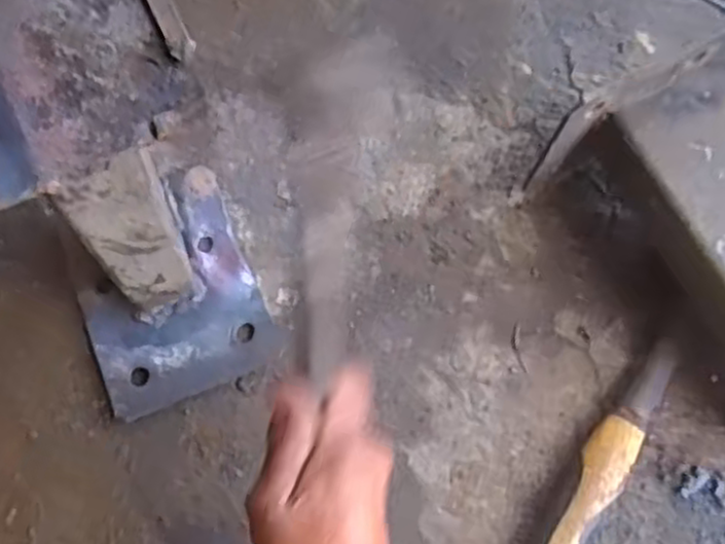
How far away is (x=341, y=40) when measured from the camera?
0.640 meters

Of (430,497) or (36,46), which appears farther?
(430,497)

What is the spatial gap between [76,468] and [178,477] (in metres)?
0.073

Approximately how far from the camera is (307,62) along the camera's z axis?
63.4 cm

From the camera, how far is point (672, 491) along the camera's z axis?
21.18 inches

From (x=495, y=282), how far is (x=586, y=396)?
0.101 meters

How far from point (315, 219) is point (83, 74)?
0.831ft

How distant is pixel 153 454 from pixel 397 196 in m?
0.260

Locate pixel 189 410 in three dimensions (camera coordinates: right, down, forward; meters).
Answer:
(-0.124, 0.099, 0.555)

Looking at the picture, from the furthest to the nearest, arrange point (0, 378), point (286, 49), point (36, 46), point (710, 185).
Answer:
point (286, 49) → point (0, 378) → point (710, 185) → point (36, 46)

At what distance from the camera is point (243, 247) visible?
0.587 metres

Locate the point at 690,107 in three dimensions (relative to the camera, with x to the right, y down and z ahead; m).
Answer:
(0.208, -0.105, 0.519)

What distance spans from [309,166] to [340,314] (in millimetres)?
121

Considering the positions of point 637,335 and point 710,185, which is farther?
point 637,335

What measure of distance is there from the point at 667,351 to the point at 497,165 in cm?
18.1

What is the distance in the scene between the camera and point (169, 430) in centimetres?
55.0

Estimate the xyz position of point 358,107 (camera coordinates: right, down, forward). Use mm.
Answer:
(-4, -130, 623)

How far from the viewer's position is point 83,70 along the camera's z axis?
0.371 m

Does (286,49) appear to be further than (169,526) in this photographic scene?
Yes

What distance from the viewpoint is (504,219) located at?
0.597 m

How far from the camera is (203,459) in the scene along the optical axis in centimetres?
54.6

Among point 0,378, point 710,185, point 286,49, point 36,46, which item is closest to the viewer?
point 36,46

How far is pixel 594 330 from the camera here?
0.569 meters
